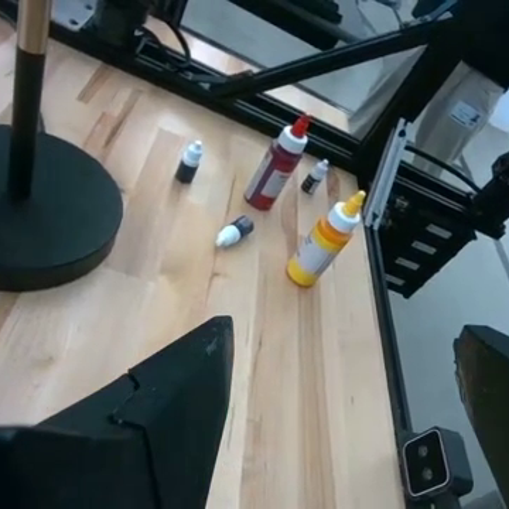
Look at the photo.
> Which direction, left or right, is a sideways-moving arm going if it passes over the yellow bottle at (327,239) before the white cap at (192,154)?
Left.
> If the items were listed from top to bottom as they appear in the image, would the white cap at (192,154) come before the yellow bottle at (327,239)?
Yes.
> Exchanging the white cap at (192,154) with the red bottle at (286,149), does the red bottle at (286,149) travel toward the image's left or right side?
Left.
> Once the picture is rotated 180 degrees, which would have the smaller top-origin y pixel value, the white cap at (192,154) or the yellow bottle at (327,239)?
The yellow bottle.
